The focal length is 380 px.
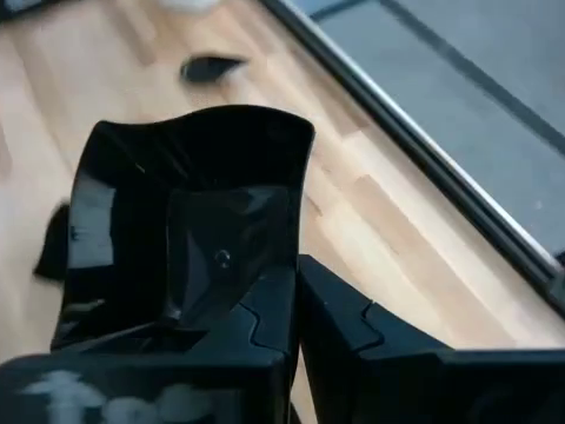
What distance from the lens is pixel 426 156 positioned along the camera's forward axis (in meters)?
0.438

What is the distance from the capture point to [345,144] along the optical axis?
0.461 meters

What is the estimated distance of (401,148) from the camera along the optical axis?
45.5 centimetres

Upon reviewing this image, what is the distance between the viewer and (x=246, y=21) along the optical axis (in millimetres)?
563

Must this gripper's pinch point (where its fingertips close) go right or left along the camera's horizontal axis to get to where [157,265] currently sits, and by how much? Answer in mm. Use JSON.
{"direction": "left", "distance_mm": 53}

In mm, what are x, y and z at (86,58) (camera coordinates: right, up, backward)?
(-280, 219, -530)

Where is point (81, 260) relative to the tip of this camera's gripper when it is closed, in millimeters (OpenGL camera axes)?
(-74, 1, -17)

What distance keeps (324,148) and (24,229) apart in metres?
0.352

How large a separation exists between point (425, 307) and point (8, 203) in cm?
46.6

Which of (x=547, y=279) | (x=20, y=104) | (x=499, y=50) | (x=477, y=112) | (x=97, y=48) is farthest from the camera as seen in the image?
(x=499, y=50)

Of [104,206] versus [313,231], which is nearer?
[104,206]

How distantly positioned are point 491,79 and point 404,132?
5.022 feet

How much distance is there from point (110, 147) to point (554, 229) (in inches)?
61.90

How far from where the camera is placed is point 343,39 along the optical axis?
181.1 cm

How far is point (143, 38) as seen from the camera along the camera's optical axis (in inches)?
21.61

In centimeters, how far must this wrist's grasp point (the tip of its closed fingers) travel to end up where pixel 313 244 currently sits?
29.5

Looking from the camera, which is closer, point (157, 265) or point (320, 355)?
point (320, 355)

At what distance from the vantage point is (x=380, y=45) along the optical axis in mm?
1789

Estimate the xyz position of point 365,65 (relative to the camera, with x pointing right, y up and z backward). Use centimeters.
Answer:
(37.2, 65.9, -172.8)

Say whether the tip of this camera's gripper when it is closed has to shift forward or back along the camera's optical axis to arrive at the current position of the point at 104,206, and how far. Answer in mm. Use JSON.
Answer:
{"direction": "forward", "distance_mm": 23}

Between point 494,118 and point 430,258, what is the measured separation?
1449 mm

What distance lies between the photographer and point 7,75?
0.514m

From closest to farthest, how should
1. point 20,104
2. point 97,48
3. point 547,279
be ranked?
1. point 547,279
2. point 20,104
3. point 97,48

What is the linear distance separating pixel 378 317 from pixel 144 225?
0.332 ft

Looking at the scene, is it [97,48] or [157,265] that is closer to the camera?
[157,265]

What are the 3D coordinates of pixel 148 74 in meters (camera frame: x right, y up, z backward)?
(-0.184, 0.188, -0.515)

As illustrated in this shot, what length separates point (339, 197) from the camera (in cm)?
42.8
